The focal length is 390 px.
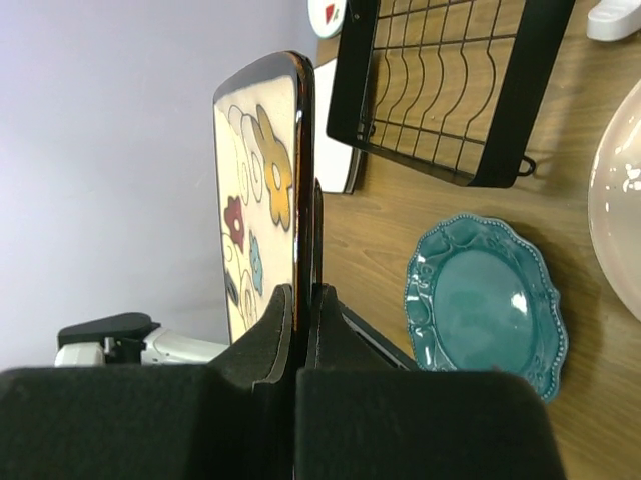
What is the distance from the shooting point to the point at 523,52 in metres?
0.284

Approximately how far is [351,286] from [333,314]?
54.1cm

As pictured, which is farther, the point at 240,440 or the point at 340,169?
the point at 340,169

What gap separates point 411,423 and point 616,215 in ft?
0.954

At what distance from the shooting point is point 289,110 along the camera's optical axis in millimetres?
115

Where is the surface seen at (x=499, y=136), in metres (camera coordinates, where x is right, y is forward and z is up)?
(0.138, 0.305, 0.083)

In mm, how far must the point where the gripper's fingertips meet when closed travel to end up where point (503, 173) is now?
248

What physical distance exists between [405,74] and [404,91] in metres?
0.020

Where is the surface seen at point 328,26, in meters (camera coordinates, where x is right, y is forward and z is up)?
(0.008, 0.653, 0.361)

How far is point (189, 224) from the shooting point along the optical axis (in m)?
0.763

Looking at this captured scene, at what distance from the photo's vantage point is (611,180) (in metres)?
0.255

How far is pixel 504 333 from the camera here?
366 mm

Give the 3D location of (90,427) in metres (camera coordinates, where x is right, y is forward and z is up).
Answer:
(-0.018, 0.030, -0.015)

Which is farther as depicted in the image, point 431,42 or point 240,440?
point 431,42

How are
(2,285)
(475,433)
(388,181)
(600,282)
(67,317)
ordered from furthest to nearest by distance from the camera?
(67,317) → (2,285) → (388,181) → (600,282) → (475,433)

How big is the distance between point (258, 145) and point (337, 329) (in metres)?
0.091

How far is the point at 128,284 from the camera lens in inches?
29.17

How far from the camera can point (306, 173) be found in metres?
0.112

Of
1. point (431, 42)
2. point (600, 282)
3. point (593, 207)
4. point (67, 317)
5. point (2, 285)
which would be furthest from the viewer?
point (67, 317)

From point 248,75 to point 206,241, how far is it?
26.09 inches

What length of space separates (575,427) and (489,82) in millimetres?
307

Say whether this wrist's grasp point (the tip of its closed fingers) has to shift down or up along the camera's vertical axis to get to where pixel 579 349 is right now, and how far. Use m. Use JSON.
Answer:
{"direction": "down", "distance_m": 0.066}

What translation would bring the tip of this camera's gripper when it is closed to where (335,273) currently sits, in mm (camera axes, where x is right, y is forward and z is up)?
(27, 547, -36)

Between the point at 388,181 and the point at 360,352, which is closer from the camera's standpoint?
the point at 360,352

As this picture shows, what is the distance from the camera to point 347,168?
58.3cm

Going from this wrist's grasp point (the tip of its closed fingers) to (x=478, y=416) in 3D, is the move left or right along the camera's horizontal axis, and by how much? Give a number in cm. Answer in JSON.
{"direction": "right", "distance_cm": 1.8}

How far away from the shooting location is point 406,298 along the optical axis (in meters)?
0.476
